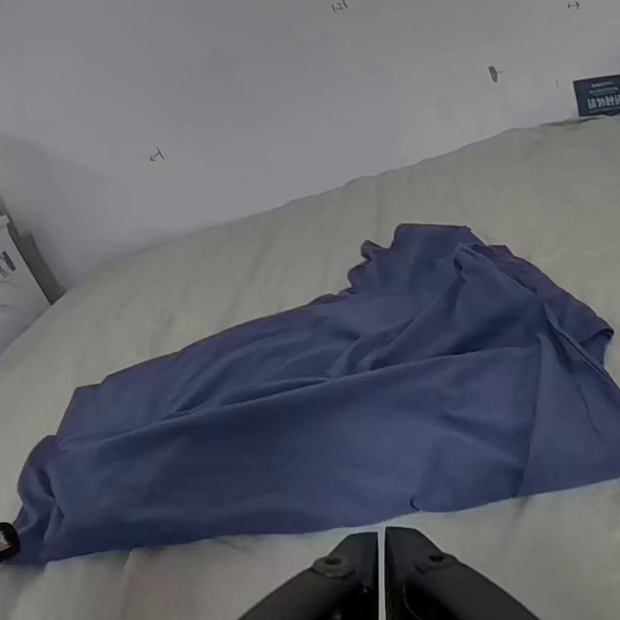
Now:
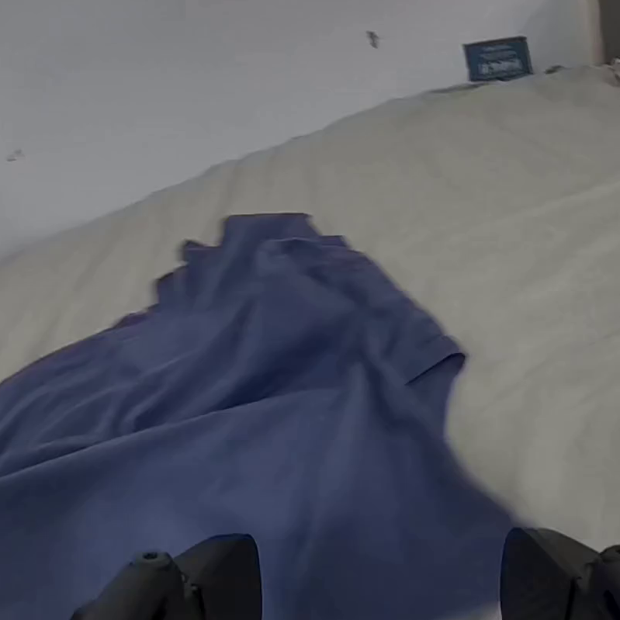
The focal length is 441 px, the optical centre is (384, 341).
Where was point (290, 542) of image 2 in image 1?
[517, 435]
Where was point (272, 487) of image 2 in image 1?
[495, 405]
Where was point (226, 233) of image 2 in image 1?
[398, 238]
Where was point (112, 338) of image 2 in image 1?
[315, 311]
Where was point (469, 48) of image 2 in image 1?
[578, 84]
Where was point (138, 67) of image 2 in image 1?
[280, 84]
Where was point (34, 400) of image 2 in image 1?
[243, 356]
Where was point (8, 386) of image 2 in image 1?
[204, 346]
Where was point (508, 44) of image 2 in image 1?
[612, 81]
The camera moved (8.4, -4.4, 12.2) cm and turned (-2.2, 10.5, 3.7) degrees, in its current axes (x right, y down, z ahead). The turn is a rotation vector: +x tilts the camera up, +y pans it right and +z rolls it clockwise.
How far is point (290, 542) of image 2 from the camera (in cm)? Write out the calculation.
In image 1: (517, 435)
Lens distortion: too large to triangulate
Depth ~ 19.1 cm
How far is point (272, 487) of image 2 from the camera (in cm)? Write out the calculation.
In image 1: (495, 405)
Lens distortion: too large to triangulate
Depth ~ 21.8 cm
